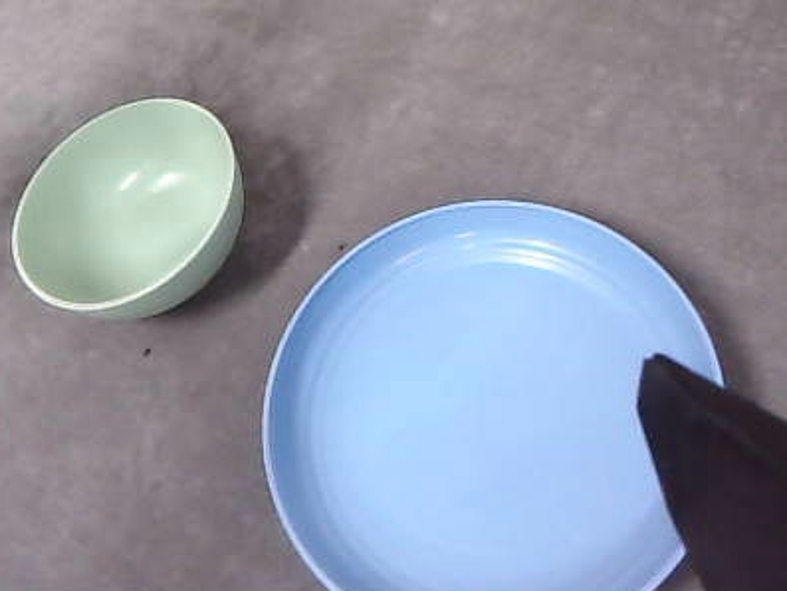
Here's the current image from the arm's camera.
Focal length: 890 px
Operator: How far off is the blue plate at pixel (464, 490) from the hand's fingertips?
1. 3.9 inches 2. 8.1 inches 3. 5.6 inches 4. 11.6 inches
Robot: 4
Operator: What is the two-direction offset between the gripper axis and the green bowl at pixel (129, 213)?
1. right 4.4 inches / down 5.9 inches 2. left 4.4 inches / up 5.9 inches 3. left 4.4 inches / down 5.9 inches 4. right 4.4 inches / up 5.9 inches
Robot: 3
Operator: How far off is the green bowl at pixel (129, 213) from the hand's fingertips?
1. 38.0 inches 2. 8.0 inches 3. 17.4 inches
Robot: 3
